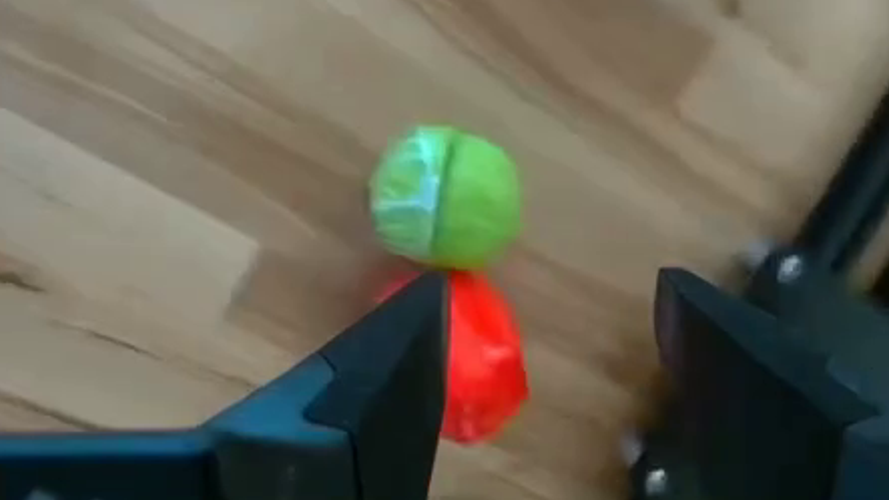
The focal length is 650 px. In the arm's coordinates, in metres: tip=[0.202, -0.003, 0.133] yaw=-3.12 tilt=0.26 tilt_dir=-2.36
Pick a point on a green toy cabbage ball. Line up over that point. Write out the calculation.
Green toy cabbage ball: pixel (444, 181)
Where the gripper would land: (470, 181)
Gap right in the picture ≈ -0.009 m
Gap up in the picture ≈ 0.000 m
Picture right, in the arm's axes = (cos(yaw), sin(yaw)) = (cos(-3.12), sin(-3.12)) = (-1.000, -0.022)
Picture up, in the arm's axes = (-sin(yaw), cos(yaw)) = (0.022, -1.000)
Move = gap right * picture right + gap up * picture up = -0.009 * (-1.000, -0.022) + 0.000 * (0.022, -1.000) = (0.009, 0.000) m
Target = tip + move = (0.202, -0.003) + (0.009, 0.000) = (0.211, -0.003) m
Length of the move = sqrt(0.009^2 + 0.000^2) = 0.009 m
Lined up to begin with (within 0.02 m)? 0.009 < 0.02, so yes
